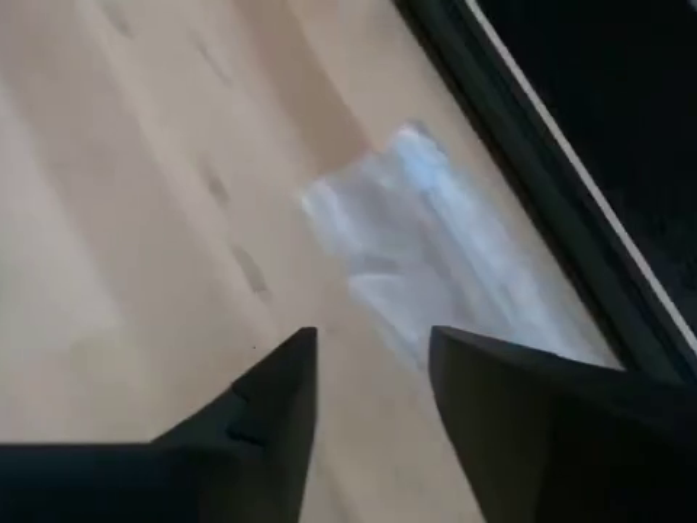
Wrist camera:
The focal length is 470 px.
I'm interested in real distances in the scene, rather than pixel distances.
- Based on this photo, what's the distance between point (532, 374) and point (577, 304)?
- 17.0 centimetres or so.
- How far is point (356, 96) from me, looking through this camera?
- About 22.7 centimetres from the camera.
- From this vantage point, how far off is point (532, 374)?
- Close to 7.4 centimetres.
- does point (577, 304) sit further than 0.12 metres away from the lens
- yes
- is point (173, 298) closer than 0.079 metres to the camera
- no
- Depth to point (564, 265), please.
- Its depth is about 22.5 centimetres.
